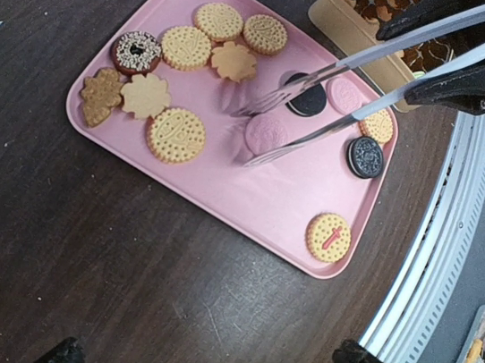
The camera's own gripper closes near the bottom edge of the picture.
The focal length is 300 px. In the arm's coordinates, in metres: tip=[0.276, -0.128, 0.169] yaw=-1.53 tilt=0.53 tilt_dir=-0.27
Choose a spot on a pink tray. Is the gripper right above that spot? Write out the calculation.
Pink tray: at (271, 200)
Going straight down, the gripper lands at: (175, 281)
Gap right in the picture ~ 0.087 m
Gap up in the picture ~ 0.073 m
Picture right, in the arm's axes = (cos(yaw), sin(yaw)) = (cos(-1.53), sin(-1.53)) = (0.041, -0.999)
Picture up, in the arm's axes = (-sin(yaw), cos(yaw)) = (0.999, 0.041)
Move = gap right * picture right + gap up * picture up = 0.087 * (0.041, -0.999) + 0.073 * (0.999, 0.041) = (0.076, -0.084) m
New position = tip + move = (0.276, -0.128) + (0.076, -0.084) = (0.352, -0.212) m
Distance to move = sqrt(0.076**2 + (-0.084)**2) = 0.113 m
Lined up (within 0.02 m)? 0.113 >= 0.02, so no
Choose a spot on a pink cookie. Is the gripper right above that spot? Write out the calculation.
Pink cookie: at (344, 97)
Going straight down, the gripper lands at: (175, 281)
Gap right in the picture ~ 0.177 m
Gap up in the picture ~ 0.188 m
Picture right, in the arm's axes = (cos(yaw), sin(yaw)) = (cos(-1.53), sin(-1.53)) = (0.041, -0.999)
Picture up, in the arm's axes = (-sin(yaw), cos(yaw)) = (0.999, 0.041)
Move = gap right * picture right + gap up * picture up = 0.177 * (0.041, -0.999) + 0.188 * (0.999, 0.041) = (0.195, -0.169) m
New position = tip + move = (0.276, -0.128) + (0.195, -0.169) = (0.471, -0.297) m
Distance to move = sqrt(0.195**2 + (-0.169)**2) = 0.258 m
Lined up (within 0.02 m)? 0.258 >= 0.02, so no
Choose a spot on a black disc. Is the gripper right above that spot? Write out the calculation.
Black disc: at (309, 104)
Going straight down, the gripper lands at: (175, 281)
Gap right in the picture ~ 0.127 m
Gap up in the picture ~ 0.169 m
Picture right, in the arm's axes = (cos(yaw), sin(yaw)) = (cos(-1.53), sin(-1.53)) = (0.041, -0.999)
Picture up, in the arm's axes = (-sin(yaw), cos(yaw)) = (0.999, 0.041)
Move = gap right * picture right + gap up * picture up = 0.127 * (0.041, -0.999) + 0.169 * (0.999, 0.041) = (0.174, -0.120) m
New position = tip + move = (0.276, -0.128) + (0.174, -0.120) = (0.450, -0.248) m
Distance to move = sqrt(0.174**2 + (-0.120)**2) = 0.211 m
Lined up (within 0.02 m)? 0.211 >= 0.02, so no
